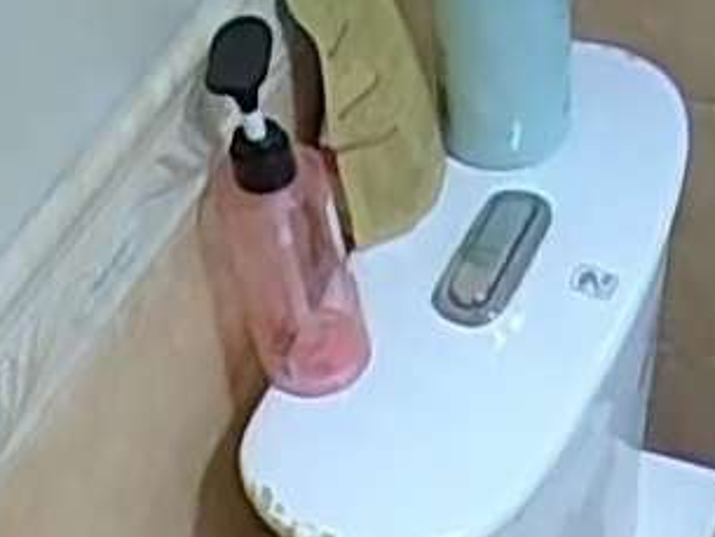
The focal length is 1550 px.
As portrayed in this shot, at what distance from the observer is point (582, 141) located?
0.886 metres

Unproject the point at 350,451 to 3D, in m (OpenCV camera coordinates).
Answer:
(-0.004, 0.111, 0.938)

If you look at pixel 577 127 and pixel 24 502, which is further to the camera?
pixel 577 127

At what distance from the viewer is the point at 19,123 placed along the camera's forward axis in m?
0.603

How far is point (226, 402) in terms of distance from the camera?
843 millimetres

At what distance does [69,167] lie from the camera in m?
0.637

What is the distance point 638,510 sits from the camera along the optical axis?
113.2cm

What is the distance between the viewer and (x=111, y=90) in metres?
0.648

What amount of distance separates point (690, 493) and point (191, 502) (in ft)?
1.482

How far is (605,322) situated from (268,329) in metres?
0.203

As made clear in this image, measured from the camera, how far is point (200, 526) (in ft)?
2.898

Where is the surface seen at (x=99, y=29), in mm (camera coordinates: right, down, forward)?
(-106, -99, 637)

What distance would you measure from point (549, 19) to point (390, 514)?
12.24 inches

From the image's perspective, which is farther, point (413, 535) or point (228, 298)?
point (413, 535)

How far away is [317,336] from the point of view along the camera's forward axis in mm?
812

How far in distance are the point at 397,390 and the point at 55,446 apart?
282 mm

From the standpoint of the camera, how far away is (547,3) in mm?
812

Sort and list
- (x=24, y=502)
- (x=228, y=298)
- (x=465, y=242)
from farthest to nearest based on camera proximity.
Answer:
(x=465, y=242)
(x=228, y=298)
(x=24, y=502)

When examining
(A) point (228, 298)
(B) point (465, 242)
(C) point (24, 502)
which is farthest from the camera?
(B) point (465, 242)

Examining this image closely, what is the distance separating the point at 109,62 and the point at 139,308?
12.5cm

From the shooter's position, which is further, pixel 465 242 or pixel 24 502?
pixel 465 242

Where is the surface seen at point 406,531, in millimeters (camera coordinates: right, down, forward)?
(30, 158, 932)

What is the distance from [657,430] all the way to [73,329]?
0.724 m
